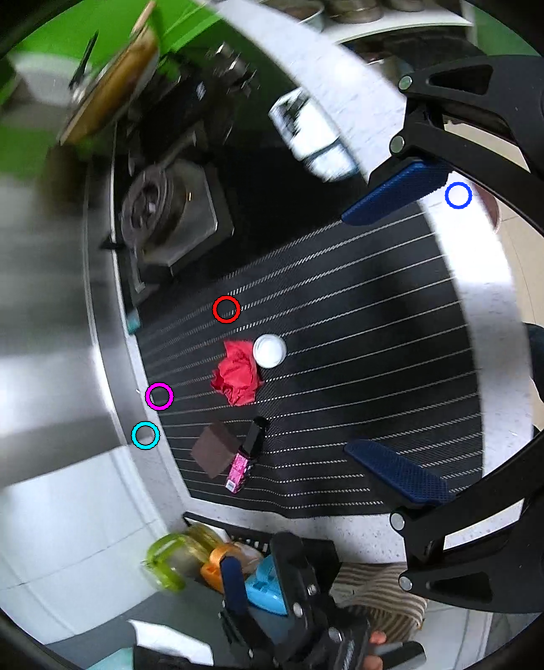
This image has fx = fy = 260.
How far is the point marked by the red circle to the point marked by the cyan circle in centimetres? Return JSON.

{"value_cm": 28.8}

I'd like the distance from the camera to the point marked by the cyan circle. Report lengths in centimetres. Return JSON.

{"value_cm": 39.4}

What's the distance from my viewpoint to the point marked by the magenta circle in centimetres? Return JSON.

{"value_cm": 37.7}

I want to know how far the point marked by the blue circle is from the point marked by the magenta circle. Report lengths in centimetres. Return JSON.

{"value_cm": 46.3}

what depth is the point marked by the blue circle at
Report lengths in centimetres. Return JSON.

{"value_cm": 15.5}

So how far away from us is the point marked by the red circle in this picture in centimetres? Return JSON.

{"value_cm": 28.8}

